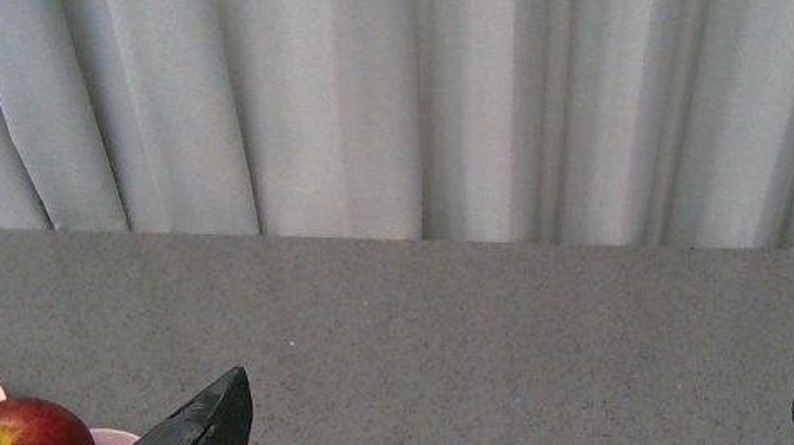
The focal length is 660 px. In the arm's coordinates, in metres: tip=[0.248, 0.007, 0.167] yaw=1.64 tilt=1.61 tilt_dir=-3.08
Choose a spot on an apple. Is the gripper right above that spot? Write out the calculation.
Apple: pixel (35, 434)
Where the gripper would land: below the image
Offset right in the image ≈ -0.227 m
Offset up in the image ≈ 0.169 m
Image right, in the arm's axes = (cos(yaw), sin(yaw)) = (cos(1.64), sin(1.64)) = (-0.069, 0.998)
Image up, in the arm's axes = (-sin(yaw), cos(yaw)) = (-0.998, -0.069)
Move = offset right × image right + offset up × image up = -0.227 × (-0.069, 0.998) + 0.169 × (-0.998, -0.069) = (-0.153, -0.238) m
Goal = tip + move = (0.248, 0.007) + (-0.153, -0.238) = (0.095, -0.231) m
Distance to move = √((-0.153)² + (-0.238)²) = 0.283 m
Lined up (within 0.02 m)? 0.283 ≥ 0.02, so no
